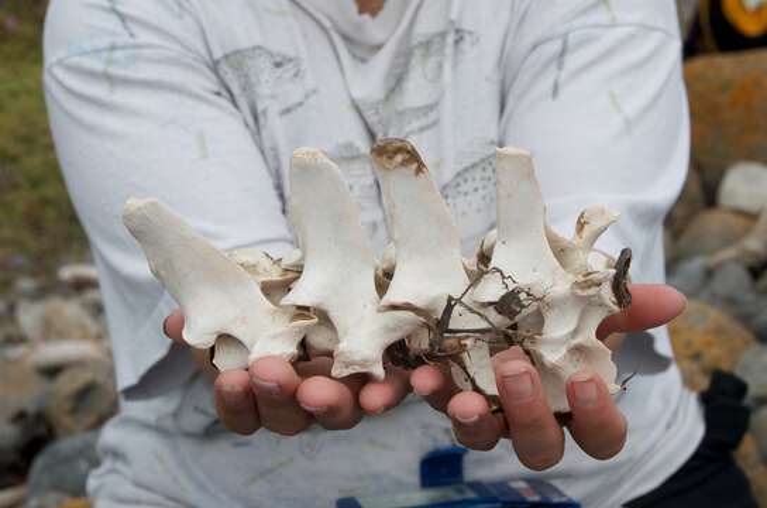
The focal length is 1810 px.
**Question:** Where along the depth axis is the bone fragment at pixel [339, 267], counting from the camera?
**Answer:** 87.7 cm

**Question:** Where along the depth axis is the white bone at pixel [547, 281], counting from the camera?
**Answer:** 86.0 cm

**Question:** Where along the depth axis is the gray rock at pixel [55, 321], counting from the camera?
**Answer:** 216.4 cm

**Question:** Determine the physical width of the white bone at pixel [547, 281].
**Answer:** 6.3 cm

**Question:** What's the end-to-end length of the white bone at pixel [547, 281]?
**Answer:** 12.7 cm

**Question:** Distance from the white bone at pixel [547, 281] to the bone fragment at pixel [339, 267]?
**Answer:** 10.1 cm

